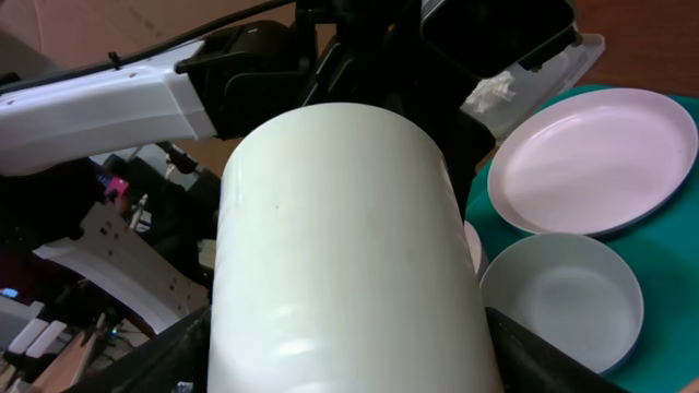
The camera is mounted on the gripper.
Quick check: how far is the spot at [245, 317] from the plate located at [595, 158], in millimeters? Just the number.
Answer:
417
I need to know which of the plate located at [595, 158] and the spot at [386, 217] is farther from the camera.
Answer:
plate located at [595, 158]
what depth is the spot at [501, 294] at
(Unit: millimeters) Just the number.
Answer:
329
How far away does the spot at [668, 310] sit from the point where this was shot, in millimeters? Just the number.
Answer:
263
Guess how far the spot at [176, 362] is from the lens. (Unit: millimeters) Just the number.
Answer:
71
